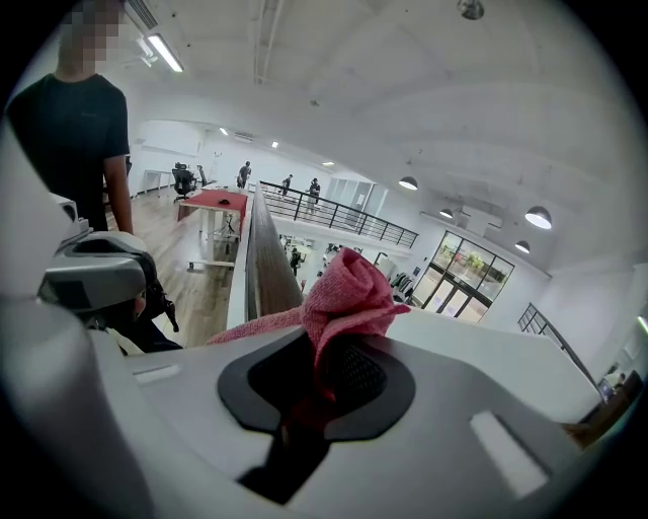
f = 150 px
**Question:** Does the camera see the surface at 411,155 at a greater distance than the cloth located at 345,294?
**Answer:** yes

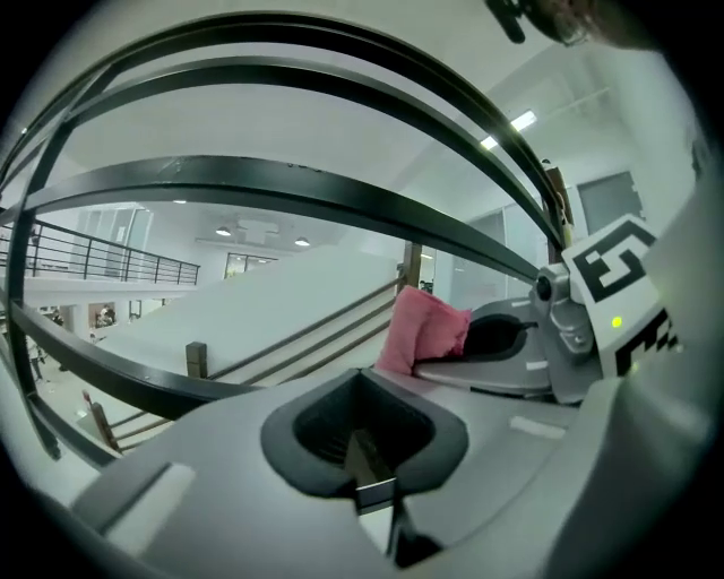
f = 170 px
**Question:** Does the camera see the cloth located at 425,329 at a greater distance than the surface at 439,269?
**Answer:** no

